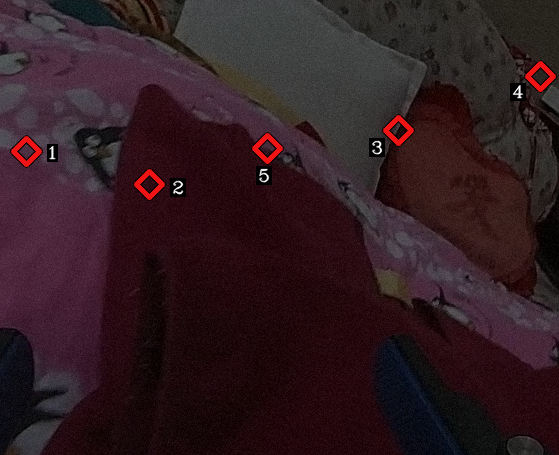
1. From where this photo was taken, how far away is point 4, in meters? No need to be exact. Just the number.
1.39
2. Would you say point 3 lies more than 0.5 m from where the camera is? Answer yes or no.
Yes
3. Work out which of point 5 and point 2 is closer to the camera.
point 2
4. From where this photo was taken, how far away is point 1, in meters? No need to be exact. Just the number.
0.18
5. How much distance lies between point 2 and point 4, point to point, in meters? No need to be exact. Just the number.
1.52
